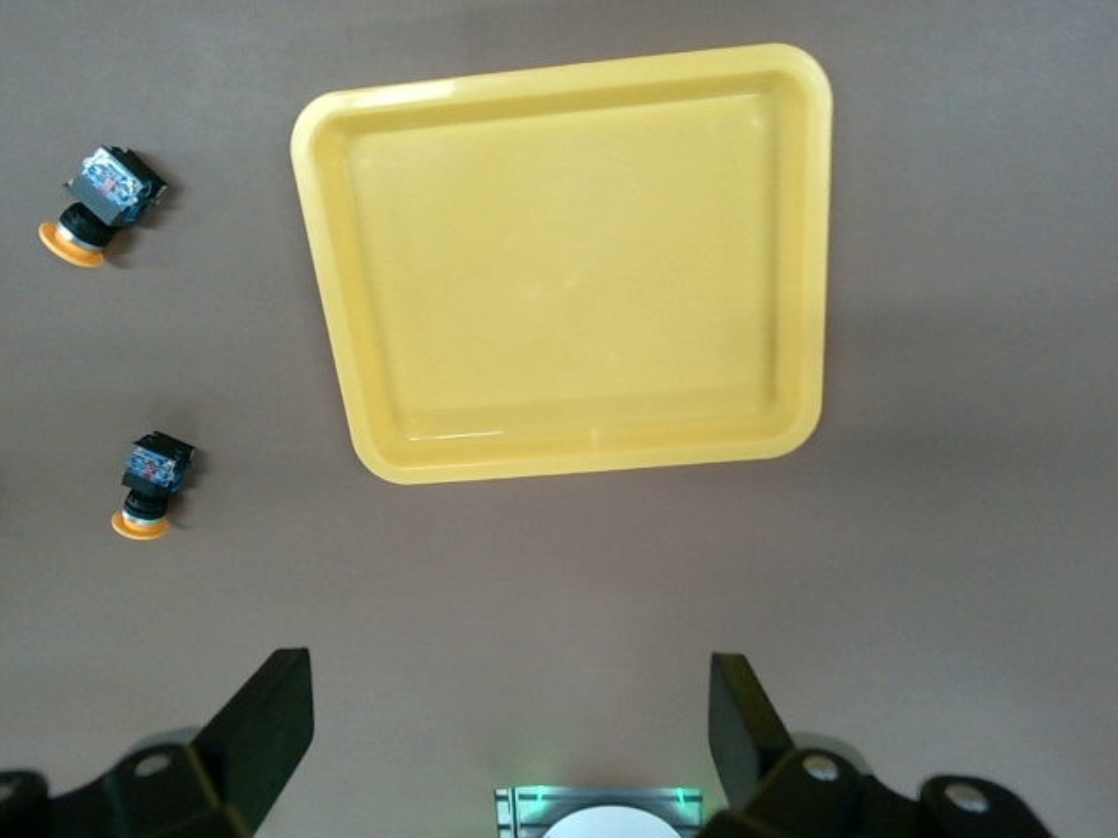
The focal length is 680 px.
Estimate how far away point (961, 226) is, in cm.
44.9
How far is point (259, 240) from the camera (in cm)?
46.9
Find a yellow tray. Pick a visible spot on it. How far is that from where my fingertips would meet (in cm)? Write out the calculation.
Where the fingertips would meet: pixel (518, 667), depth ≈ 16.4 cm
Yellow tray: pixel (572, 257), depth ≈ 46.4 cm
Forward = object depth − fingertip depth = 46.4 − 16.4 = 30.0 cm
Right of the fingertips ≈ 1.7 cm
Down from the fingertips ≈ -17.3 cm
Straight-line distance = √(forward² + right² + down²) = √(30.0² + 1.7² + (-17.3)²) = 34.7 cm
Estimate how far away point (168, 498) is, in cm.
52.8
